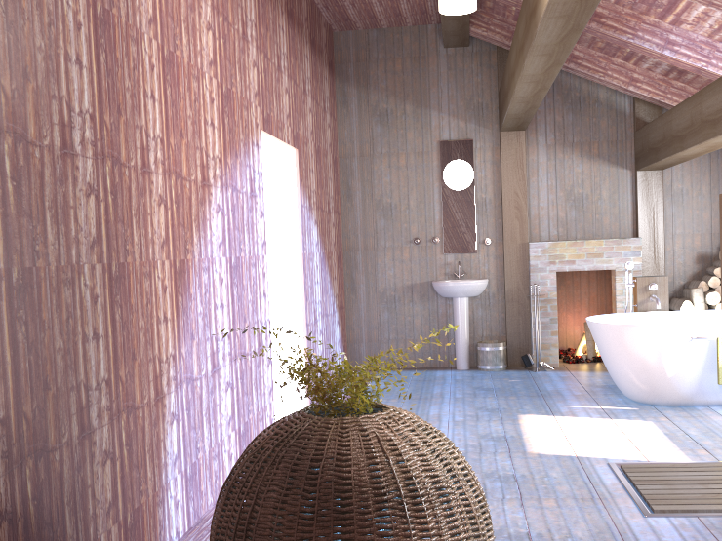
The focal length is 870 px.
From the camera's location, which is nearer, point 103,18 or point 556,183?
point 103,18

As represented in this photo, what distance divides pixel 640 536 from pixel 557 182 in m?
5.81

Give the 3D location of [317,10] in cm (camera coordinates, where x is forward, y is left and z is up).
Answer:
(838, 42, 250)

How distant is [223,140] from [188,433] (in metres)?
1.75

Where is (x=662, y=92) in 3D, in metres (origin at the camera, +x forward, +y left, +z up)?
(8.27, -2.85, 1.69)

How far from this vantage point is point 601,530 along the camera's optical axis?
3.83m

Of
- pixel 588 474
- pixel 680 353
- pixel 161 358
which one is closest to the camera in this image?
pixel 161 358

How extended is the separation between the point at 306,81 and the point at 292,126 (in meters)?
0.88

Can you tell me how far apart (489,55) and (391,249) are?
89.2 inches

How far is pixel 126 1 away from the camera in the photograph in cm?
364

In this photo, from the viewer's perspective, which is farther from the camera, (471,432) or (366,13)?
(366,13)

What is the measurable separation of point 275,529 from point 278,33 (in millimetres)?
4797

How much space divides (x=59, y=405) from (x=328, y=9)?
6347mm

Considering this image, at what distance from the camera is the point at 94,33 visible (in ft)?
10.8

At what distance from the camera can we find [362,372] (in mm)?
2938

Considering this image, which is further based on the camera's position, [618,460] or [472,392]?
[472,392]

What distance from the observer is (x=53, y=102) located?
294 cm

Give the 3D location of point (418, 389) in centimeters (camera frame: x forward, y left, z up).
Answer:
(789, -52, -109)

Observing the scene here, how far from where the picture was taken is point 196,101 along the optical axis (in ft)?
14.9

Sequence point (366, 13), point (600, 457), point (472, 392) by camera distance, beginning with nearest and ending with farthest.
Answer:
point (600, 457) → point (472, 392) → point (366, 13)

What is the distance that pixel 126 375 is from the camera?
11.3ft

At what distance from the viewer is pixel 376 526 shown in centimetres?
251

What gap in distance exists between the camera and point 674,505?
412 centimetres
